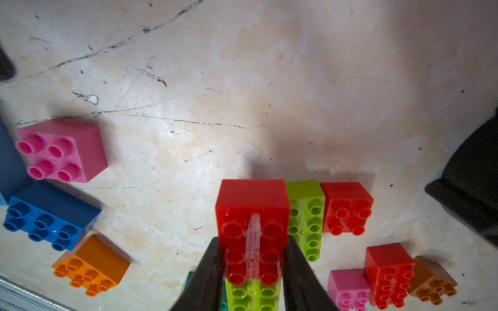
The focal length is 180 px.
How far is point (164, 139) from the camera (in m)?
0.122
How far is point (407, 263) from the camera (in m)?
0.151
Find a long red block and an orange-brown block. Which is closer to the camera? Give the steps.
Long red block: at (253, 206), depth ≈ 7.3 cm
Orange-brown block: at (94, 267), depth ≈ 15.5 cm
Depths: 7.3 < 15.5
Closer to the camera: long red block
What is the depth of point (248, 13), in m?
0.092
